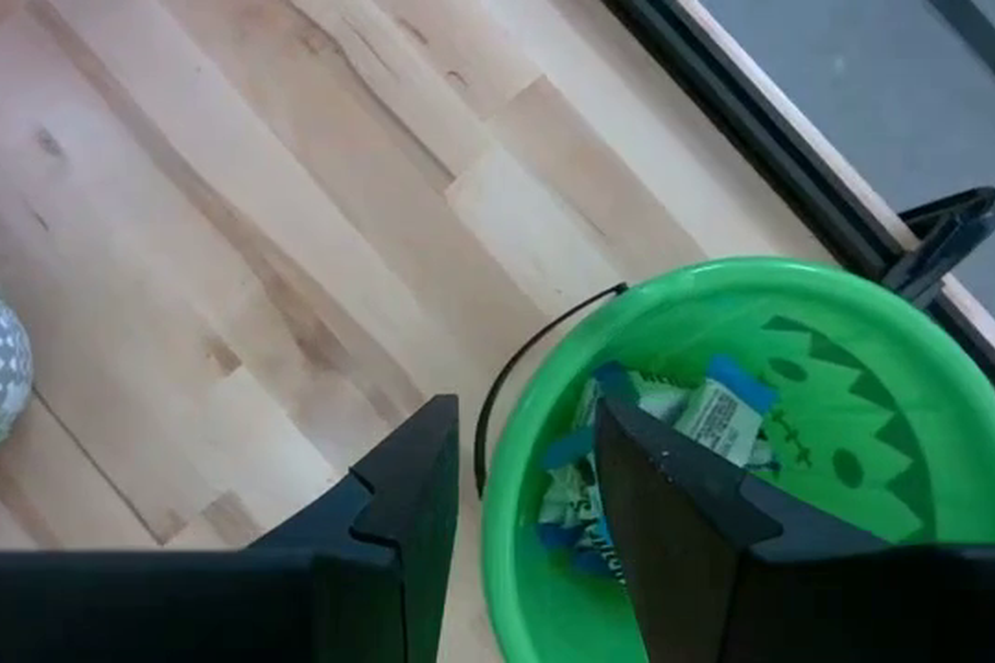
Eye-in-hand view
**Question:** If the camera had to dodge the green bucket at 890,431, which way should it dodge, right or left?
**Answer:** Left

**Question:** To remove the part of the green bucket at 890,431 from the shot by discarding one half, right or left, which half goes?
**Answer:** Right

